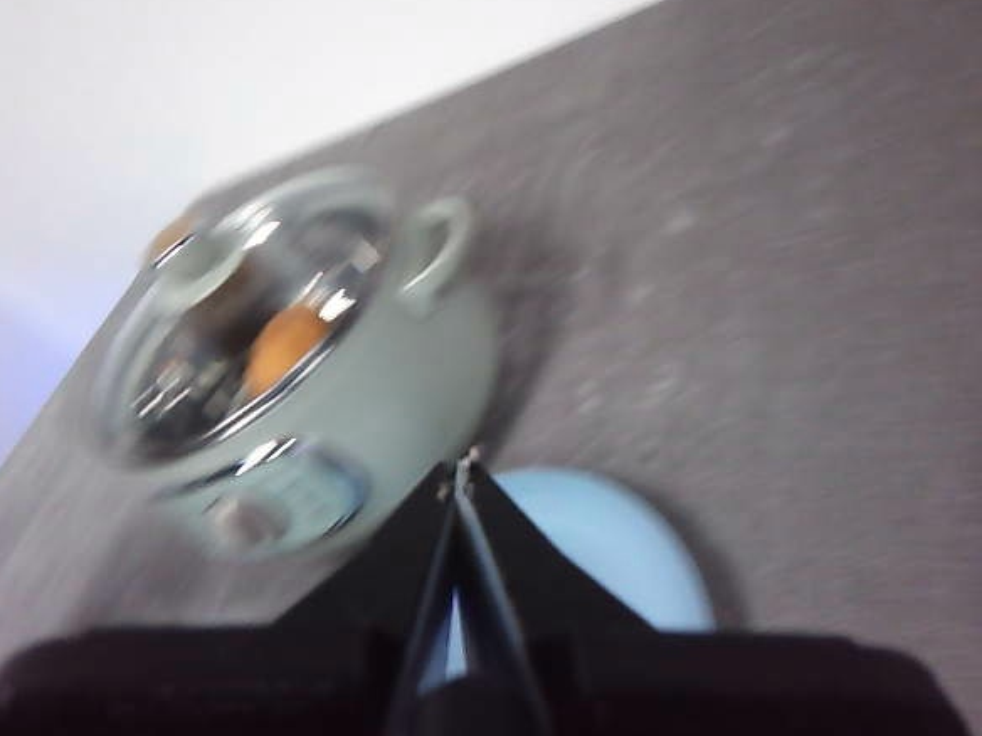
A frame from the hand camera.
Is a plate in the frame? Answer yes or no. yes
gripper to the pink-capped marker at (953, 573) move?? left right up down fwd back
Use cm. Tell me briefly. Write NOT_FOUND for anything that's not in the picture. NOT_FOUND
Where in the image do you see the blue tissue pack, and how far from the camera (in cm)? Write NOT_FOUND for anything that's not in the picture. NOT_FOUND
